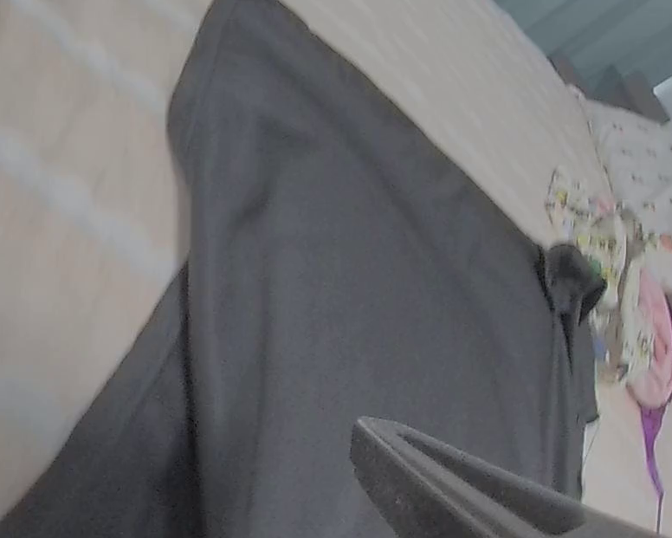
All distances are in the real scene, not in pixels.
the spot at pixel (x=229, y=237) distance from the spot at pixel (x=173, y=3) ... 15.8 cm
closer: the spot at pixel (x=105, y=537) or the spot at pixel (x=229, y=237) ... The spot at pixel (x=105, y=537)
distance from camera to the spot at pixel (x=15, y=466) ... 10.9 cm
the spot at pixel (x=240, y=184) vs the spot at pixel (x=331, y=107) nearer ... The spot at pixel (x=240, y=184)
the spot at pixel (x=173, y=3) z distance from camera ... 23.3 cm
